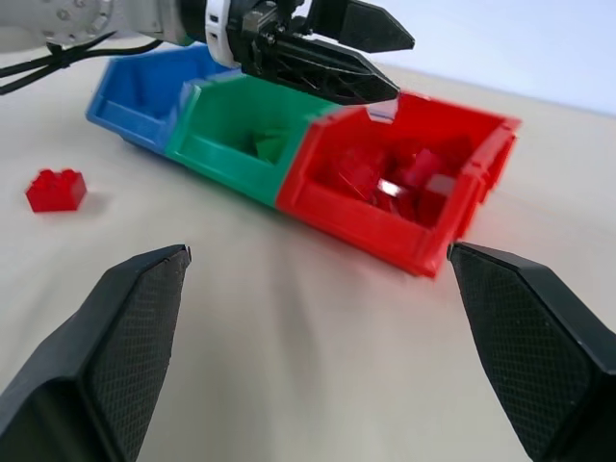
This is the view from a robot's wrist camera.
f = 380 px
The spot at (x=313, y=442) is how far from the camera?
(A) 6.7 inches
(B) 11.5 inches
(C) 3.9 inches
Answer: A
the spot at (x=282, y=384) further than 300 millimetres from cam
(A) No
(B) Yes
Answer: A
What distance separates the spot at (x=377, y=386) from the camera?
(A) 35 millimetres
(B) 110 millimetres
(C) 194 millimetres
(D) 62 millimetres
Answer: C
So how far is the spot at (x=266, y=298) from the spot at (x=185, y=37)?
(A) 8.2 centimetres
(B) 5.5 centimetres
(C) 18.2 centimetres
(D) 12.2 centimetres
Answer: C
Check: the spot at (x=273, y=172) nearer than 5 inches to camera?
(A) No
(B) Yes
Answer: A
